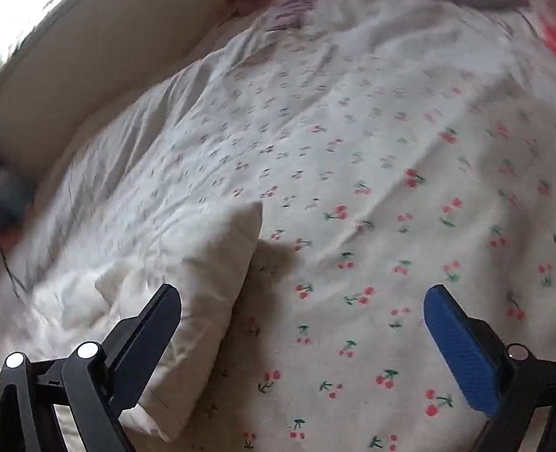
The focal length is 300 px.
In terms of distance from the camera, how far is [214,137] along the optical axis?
0.383 m

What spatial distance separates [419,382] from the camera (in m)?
0.129

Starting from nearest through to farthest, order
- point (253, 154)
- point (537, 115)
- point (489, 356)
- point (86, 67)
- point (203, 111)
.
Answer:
point (489, 356)
point (537, 115)
point (253, 154)
point (203, 111)
point (86, 67)

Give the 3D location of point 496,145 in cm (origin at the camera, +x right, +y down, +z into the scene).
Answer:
(14.8, -5.3, 16.1)

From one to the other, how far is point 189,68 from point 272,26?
170mm

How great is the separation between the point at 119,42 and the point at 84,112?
228 millimetres

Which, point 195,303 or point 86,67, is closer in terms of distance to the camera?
point 195,303

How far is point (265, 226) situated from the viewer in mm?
254

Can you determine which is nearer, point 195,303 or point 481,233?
point 481,233

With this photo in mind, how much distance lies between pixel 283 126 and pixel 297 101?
0.037 m

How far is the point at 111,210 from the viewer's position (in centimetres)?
45.8

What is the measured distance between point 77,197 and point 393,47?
617 millimetres

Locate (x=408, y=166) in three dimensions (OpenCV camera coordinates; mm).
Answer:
(94, -42, 200)

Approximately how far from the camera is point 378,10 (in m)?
0.296

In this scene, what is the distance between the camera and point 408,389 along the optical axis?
0.425 ft

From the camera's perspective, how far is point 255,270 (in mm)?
235

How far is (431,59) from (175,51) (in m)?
0.757

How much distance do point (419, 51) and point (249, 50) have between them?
0.934 feet

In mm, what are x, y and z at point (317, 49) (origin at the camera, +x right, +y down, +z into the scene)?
(49, -233, 349)

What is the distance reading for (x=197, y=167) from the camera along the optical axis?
366 millimetres

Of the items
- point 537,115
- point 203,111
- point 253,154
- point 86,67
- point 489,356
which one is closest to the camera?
point 489,356

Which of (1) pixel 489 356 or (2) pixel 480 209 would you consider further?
(2) pixel 480 209

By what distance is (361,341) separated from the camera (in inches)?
6.29
